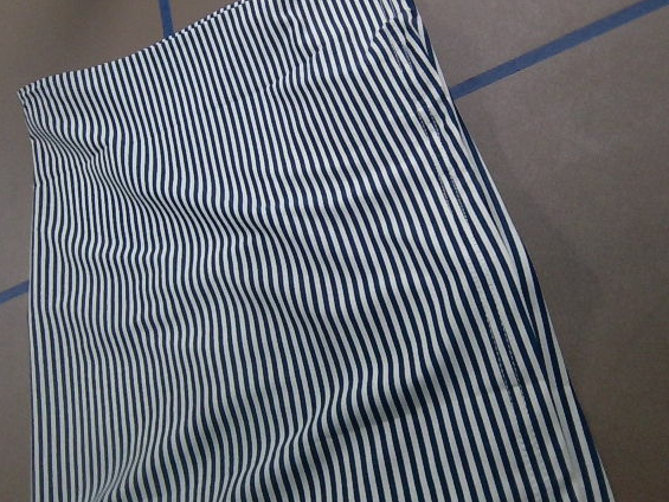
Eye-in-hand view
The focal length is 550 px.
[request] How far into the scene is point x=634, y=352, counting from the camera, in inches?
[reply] 10.3 in
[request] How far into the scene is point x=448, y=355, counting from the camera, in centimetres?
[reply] 28.5 cm
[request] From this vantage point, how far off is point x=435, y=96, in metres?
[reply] 0.343 m
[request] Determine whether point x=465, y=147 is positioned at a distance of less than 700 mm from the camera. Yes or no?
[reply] yes
